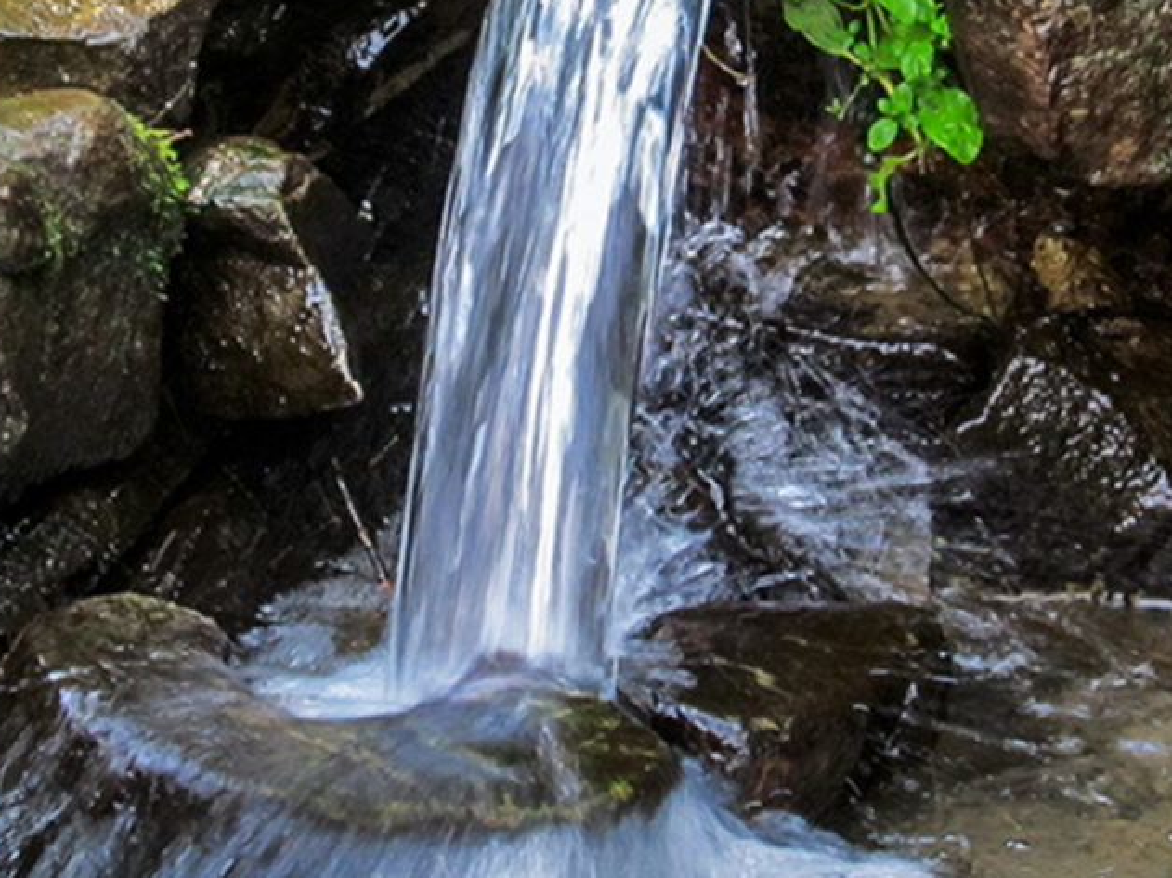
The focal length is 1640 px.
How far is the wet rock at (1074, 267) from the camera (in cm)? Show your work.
Edges: (1033, 276), (1115, 276)
Physical size: about 24.4 cm
Size in pixels = 1115 - 1033 = 82 px
Distance = focal length * physical size / size in pixels = 1640 * 24.4 / 82 = 488.0 cm
